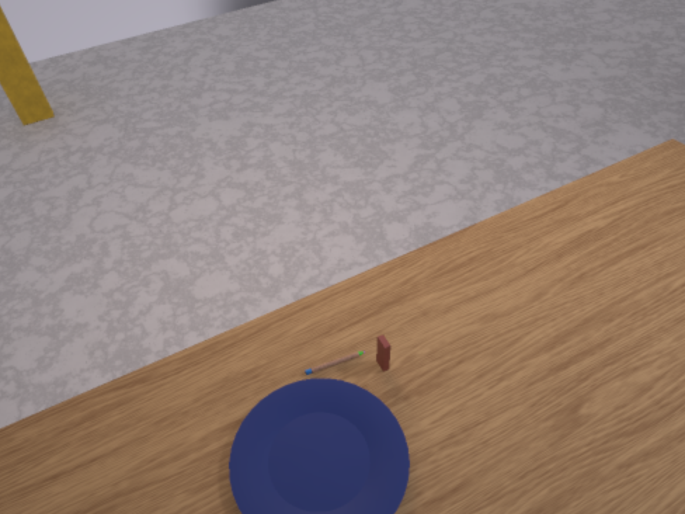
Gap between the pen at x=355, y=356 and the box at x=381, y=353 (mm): 22 mm
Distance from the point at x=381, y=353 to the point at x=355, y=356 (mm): 52 mm
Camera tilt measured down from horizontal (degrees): 44°
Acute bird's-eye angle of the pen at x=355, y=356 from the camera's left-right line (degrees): 23°
